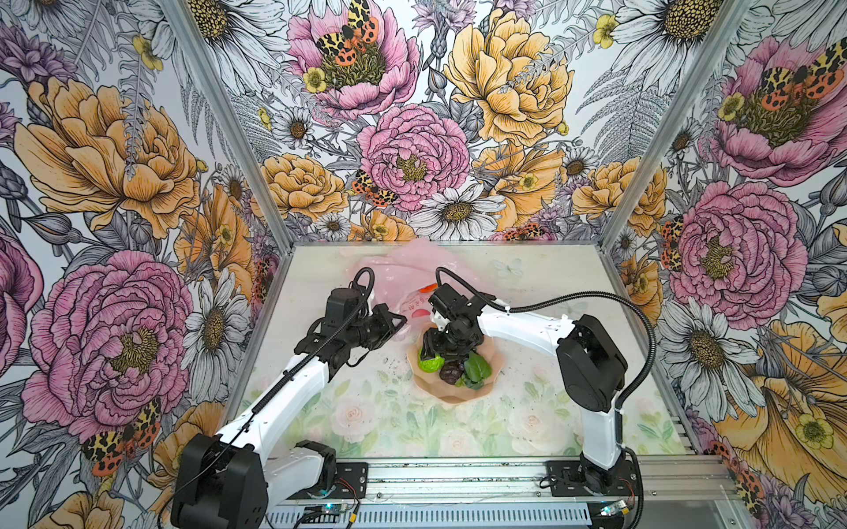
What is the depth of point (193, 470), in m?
0.40
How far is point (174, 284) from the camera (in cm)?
73.4
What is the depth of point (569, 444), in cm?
80.9
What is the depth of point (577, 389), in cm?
53.0
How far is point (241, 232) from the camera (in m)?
1.00
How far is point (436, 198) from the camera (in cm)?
113.9
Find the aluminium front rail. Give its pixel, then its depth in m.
(458, 483), 0.762 m
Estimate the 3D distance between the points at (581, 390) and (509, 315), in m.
0.17
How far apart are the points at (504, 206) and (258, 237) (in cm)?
83.1
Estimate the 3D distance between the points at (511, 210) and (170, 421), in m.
1.10
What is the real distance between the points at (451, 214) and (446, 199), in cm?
6.9
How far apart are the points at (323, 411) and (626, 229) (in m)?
1.13
